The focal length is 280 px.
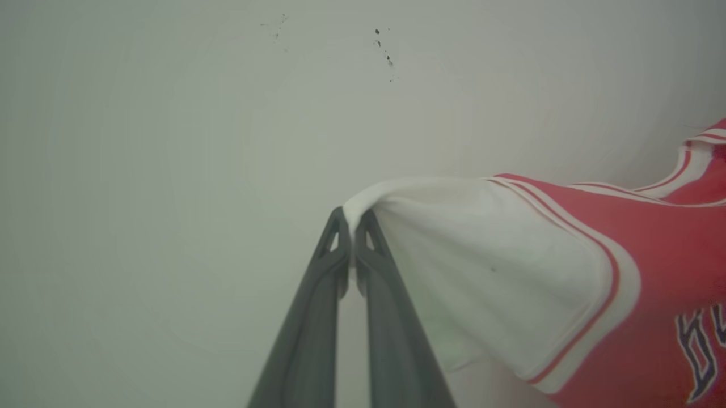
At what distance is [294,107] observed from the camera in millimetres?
299

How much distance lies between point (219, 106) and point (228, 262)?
17.1 cm

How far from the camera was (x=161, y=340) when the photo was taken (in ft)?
0.991

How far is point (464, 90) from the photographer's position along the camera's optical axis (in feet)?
0.974

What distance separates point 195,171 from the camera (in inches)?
11.70

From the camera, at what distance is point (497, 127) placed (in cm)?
29.8

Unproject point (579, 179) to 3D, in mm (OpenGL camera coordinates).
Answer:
(246, 16, -307)

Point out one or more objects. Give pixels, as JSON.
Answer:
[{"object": "shirt", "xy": [652, 249]}]

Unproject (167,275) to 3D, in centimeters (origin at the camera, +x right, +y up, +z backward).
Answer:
(-21.4, -9.0, -29.7)

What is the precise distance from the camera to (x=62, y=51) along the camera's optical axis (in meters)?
0.292

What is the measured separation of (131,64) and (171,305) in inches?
10.77

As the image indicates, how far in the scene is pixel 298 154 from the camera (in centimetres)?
29.9

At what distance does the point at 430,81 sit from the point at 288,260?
9.77 inches

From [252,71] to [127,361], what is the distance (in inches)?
14.28

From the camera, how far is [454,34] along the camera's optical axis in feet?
0.976
